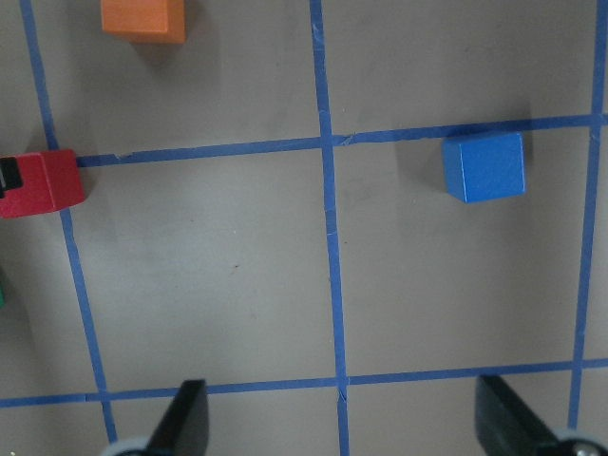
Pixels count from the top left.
**Question:** Move the end effector until it points at the red block near column 51, row 189 — how far in each direction, sideways and vertical, in inches? Answer in JSON. Positive means left and up.
**Answer:** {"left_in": 8.5, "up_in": 2.6}

**Question:** For the tool to point directly at the blue block near column 482, row 163, does it move up or down in the camera picture? Answer in JSON.
**Answer:** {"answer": "up"}

**Question:** For the blue block near column 482, row 163, what's the left/right correction for the gripper, in inches? Answer in JSON. Count left as positive.
**Answer:** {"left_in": -4.9}

**Question:** How far in front of the end effector tip, along its axis, is the blue block near column 482, row 163, in inches? Answer in JSON.
**Answer:** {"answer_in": 7.7}

**Question:** Robot, how far forward along the approach axis is the red block near column 51, row 189 from your fingertips, in inches? Answer in JSON.
**Answer:** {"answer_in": 7.9}

